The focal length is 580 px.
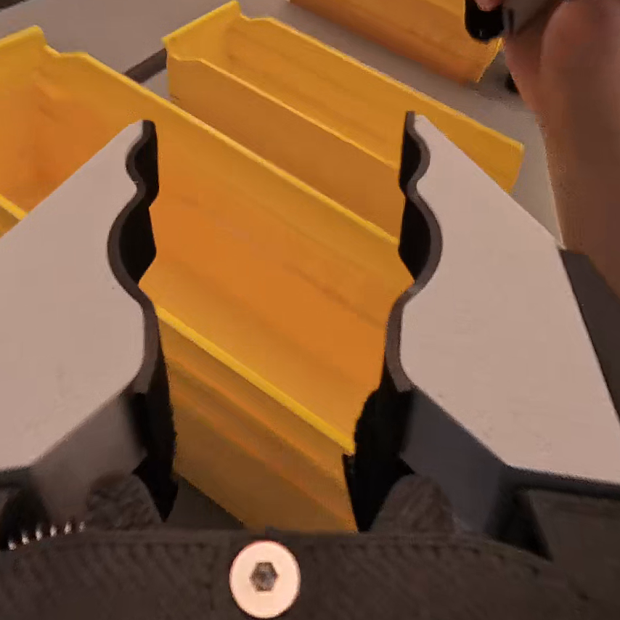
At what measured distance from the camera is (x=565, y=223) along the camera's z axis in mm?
351

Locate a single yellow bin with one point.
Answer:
(310, 79)

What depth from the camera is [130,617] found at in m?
0.055

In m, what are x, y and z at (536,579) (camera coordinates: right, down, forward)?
(0.019, 0.021, 0.058)

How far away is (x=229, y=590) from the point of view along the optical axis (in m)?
0.057

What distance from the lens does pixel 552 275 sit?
0.089 m

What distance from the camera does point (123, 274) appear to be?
0.089 meters

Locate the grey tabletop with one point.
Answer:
(69, 3)

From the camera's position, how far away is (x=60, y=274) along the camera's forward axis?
87 mm

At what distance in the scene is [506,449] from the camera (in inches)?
2.77

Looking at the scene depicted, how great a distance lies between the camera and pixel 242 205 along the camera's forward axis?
0.315 meters
